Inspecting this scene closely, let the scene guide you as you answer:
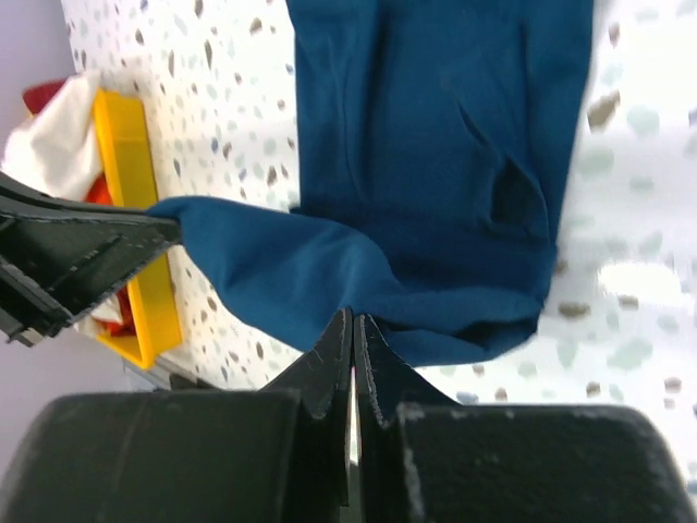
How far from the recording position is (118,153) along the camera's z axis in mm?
512

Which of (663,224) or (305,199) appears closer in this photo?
(663,224)

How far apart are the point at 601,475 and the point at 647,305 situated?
0.263 meters

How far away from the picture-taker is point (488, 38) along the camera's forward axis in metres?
0.254

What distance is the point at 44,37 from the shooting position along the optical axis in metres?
0.629

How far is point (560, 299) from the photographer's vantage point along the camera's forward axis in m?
0.275

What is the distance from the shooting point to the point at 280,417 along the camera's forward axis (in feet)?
0.113

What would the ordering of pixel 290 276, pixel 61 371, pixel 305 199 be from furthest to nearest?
1. pixel 61 371
2. pixel 305 199
3. pixel 290 276

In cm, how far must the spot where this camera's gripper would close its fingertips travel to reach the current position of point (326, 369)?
5.9

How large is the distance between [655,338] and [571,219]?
0.274 feet

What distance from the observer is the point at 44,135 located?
1.541 ft

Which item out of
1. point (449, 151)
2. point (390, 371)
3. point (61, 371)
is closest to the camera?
point (390, 371)

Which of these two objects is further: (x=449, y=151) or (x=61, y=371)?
(x=61, y=371)

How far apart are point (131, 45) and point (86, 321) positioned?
1.255 ft

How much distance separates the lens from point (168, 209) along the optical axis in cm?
26.0

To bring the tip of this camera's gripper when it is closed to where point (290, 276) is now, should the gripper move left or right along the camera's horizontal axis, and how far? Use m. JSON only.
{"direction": "left", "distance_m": 0.034}

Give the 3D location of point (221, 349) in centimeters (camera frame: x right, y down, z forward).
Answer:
(-17.9, 10.7, 56.6)

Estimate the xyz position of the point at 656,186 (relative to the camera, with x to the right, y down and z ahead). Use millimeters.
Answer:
(161, -44, 229)

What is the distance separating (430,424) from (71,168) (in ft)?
1.901

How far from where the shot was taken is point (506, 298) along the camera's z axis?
0.841 feet

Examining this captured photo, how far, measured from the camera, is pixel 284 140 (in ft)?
1.299

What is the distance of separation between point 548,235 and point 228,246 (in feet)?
0.627

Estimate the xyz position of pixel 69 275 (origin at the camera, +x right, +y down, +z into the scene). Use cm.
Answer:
(-16.6, 0.4, 24.4)

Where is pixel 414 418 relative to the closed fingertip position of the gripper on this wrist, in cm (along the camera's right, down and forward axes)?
(0.6, -0.6, -11.6)

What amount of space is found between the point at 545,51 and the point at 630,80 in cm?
4.7

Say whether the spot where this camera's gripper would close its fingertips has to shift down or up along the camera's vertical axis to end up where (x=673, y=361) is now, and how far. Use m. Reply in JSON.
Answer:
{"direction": "down", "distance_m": 0.036}

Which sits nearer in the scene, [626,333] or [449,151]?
[626,333]
